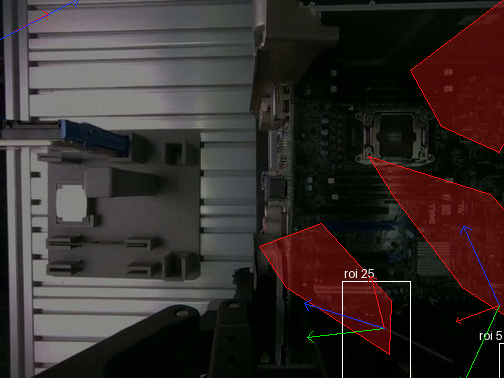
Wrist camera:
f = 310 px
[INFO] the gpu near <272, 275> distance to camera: 13 cm.
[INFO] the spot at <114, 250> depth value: 43 cm.
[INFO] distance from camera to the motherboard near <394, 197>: 40 cm.
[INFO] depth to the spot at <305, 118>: 41 cm.
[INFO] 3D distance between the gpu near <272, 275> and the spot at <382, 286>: 33 cm.
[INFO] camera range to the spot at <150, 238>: 43 cm.
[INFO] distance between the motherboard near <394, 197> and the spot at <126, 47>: 42 cm.
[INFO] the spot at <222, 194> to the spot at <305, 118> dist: 15 cm.
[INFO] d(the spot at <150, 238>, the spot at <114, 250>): 5 cm.
